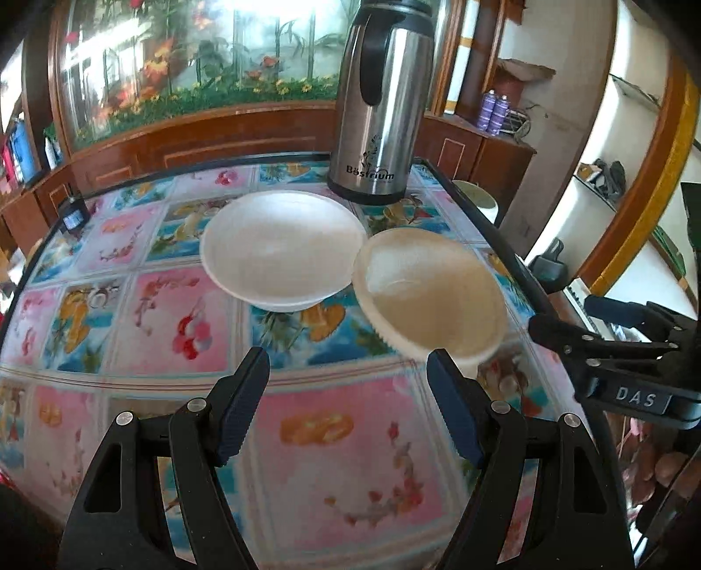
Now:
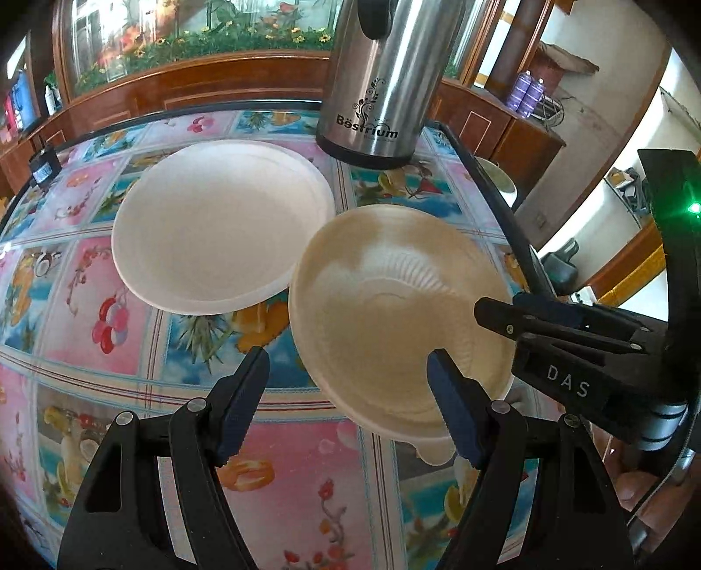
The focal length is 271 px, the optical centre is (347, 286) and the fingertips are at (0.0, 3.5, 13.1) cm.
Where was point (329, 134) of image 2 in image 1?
[339, 180]
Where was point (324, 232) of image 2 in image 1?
[363, 252]
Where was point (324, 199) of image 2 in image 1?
[358, 229]
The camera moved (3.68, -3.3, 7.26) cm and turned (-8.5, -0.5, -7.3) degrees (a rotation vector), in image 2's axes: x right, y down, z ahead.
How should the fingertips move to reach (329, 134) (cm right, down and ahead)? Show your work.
Match in image 1: (339, 180)
Lens distortion: too large to triangulate
Depth ≈ 26.6 cm
Right of the camera ≈ -2.0 cm
Down from the camera ≈ -16.8 cm
From the fingertips = (right, down, depth) − fingertips = (-2.0, -16.8, 26.6) − (0.0, 3.5, 13.1) = (-2.0, -20.3, 13.5) cm
Between the fingers? no
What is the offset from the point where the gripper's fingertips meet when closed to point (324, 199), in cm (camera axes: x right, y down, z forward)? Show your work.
Match in image 1: (358, 229)
Lens distortion: small
With the camera's turn undone = (358, 229) rotated by (8.5, 0.5, 7.3) degrees = (371, 188)
Shift in x = 371 − 324 = 47 px
Pixels from centre = 371 − 347 = 24 px
Depth = (focal length × move right − pixels from centre × move ahead) ÷ shift = (271 × 3.68 − 24 × 7.26) ÷ 47 = (997.28 − 174.24) ÷ 47 = 823.04 ÷ 47 = 17.5 cm
Right of the camera ≈ -1.5 cm
Down from the camera ≈ -5.8 cm
From the fingertips = (right, down, depth) − fingertips = (-1.5, -5.8, 17.5) − (0.0, 3.5, 13.1) = (-1.5, -9.3, 4.4) cm
Between the fingers? no
